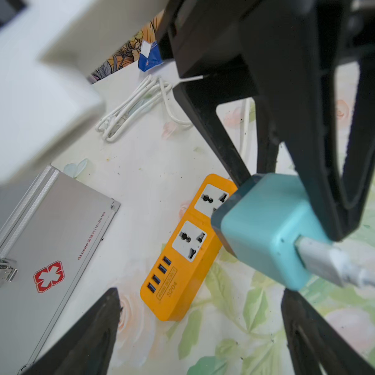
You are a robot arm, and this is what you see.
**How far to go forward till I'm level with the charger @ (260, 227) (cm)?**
0.8 centimeters

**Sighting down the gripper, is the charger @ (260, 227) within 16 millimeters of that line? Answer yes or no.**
no

